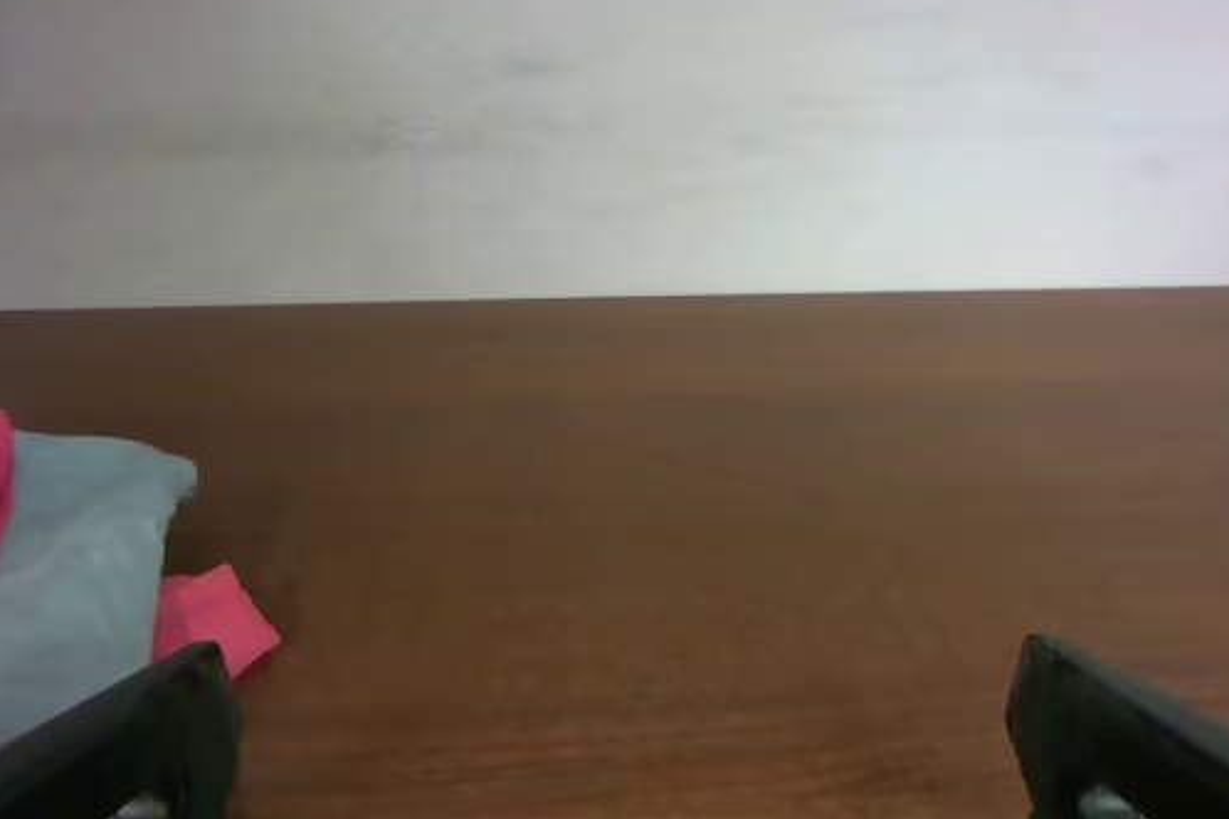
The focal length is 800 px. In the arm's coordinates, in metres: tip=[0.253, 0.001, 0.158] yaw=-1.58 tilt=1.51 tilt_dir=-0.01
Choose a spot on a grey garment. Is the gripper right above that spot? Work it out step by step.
Grey garment: at (53, 630)
Spot straight below the gripper: below the image
Offset right in the image ~ -0.193 m
Offset up in the image ~ 0.127 m
Image right, in the arm's axes = (cos(yaw), sin(yaw)) = (cos(-1.58), sin(-1.58)) = (-0.009, -1.000)
Image up, in the arm's axes = (-sin(yaw), cos(yaw)) = (1.000, -0.009)
Move = offset right * image right + offset up * image up = -0.193 * (-0.009, -1.000) + 0.127 * (1.000, -0.009) = (0.129, 0.192) m
Goal = tip + move = (0.253, 0.001) + (0.129, 0.192) = (0.382, 0.193) m
Distance to move = sqrt(0.129**2 + 0.192**2) = 0.231 m
Lined up (within 0.02 m)? 0.231 >= 0.02, so no
